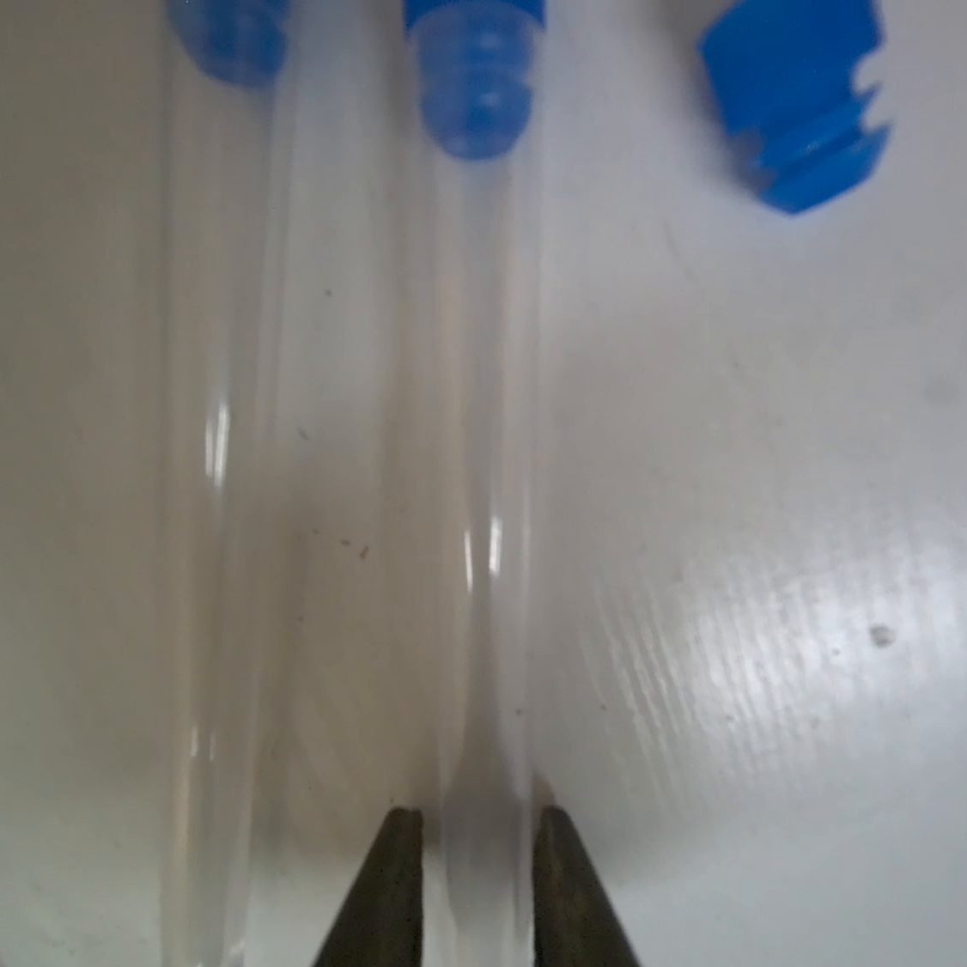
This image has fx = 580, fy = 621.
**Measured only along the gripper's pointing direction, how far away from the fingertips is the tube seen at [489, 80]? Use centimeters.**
1.9 cm

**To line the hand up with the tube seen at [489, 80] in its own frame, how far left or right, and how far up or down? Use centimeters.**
right: 0.1 cm, up: 10.0 cm

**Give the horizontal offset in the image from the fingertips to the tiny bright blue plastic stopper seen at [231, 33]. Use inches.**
left: 1.2 in

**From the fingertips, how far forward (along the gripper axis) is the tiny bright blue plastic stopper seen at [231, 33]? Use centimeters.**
2.2 cm

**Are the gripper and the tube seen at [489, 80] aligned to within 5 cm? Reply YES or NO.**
NO

